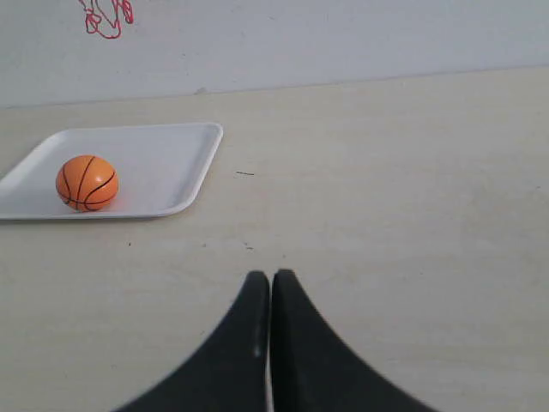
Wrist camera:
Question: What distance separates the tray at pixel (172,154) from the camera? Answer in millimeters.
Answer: 537 mm

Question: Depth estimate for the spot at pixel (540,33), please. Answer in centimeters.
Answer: 58.7 cm

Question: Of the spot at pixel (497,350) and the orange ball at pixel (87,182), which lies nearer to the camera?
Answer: the spot at pixel (497,350)

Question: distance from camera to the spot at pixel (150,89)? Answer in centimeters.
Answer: 70.3 cm

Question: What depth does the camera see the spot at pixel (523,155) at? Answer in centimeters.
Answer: 43.6 cm

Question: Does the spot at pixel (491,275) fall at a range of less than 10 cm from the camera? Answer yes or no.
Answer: no

